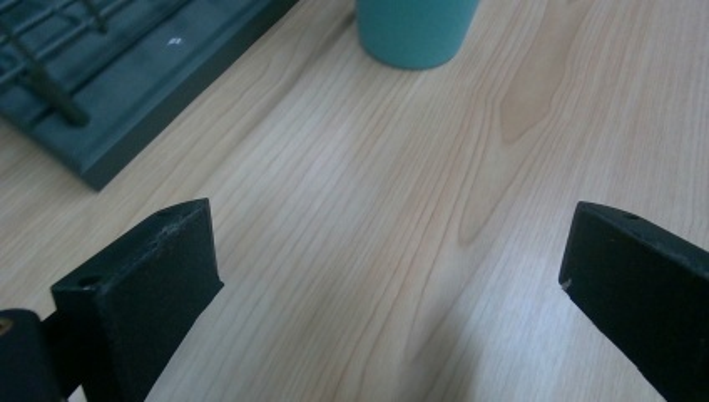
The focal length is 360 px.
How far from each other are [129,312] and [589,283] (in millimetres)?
93

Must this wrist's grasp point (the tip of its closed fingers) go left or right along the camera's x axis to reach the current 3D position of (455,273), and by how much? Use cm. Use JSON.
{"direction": "right", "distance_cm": 2.9}

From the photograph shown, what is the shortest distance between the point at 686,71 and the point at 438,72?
134mm

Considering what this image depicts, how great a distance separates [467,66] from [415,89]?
3.5 centimetres

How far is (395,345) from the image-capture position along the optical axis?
0.419 ft

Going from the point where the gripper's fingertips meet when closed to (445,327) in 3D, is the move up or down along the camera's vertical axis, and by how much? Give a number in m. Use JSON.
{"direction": "down", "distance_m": 0.038}

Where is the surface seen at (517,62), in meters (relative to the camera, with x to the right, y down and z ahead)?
(0.089, -0.076, 0.198)

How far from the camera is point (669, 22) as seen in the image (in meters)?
0.215

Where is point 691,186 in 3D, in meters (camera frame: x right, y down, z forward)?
(0.149, -0.007, 0.160)

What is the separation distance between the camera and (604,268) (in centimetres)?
7.7

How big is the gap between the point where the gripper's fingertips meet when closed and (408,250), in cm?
3.6

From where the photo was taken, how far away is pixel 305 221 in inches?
5.94

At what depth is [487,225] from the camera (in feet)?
0.494

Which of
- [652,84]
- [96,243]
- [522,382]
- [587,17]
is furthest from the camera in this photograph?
[587,17]

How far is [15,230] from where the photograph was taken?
149mm

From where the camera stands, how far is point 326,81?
0.626 ft

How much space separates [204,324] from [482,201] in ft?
0.395

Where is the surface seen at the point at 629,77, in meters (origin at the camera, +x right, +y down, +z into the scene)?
(0.147, -0.066, 0.193)

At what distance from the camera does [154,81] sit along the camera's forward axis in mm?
168

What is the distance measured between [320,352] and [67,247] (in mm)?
111

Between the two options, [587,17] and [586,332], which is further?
[587,17]

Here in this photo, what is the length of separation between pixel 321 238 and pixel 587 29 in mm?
201

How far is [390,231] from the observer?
0.489 ft

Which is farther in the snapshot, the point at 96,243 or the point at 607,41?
the point at 607,41

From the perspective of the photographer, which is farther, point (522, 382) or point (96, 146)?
point (96, 146)

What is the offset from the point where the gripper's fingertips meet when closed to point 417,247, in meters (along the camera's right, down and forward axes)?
(0.015, 0.011, 0.032)

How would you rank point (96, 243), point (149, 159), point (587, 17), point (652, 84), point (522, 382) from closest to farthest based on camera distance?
point (522, 382)
point (96, 243)
point (149, 159)
point (652, 84)
point (587, 17)
